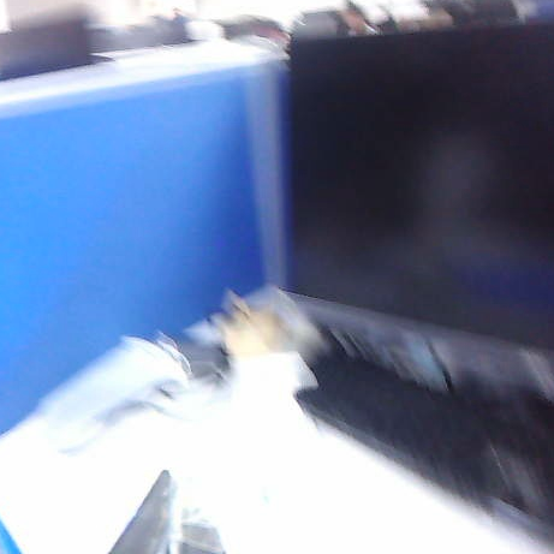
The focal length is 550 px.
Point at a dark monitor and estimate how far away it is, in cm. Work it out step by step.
Location: (450, 178)
Opposite edges: (447, 31), (447, 327)
Apparent size = 327 - 31 = 296 px
Actual size ≈ 29.4 cm
Depth = focal length × actual size / apparent size = 550 × 29.4 / 296 = 54.6 cm
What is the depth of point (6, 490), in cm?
67.1
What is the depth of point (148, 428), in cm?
73.9
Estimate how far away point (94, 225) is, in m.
0.767
